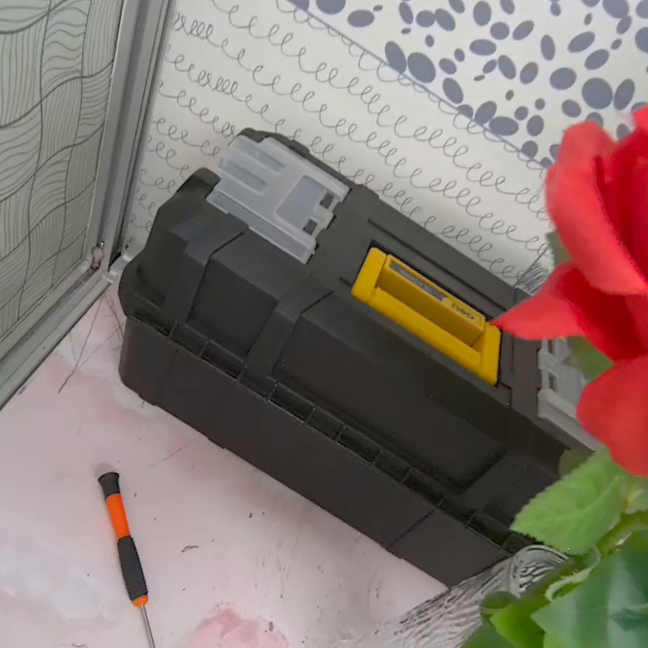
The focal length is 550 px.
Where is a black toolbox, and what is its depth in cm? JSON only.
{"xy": [276, 272], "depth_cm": 36.5}
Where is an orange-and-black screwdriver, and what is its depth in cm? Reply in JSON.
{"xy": [136, 586], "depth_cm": 37.7}
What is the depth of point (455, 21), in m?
0.413
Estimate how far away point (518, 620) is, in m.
0.227
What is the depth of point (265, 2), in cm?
43.8
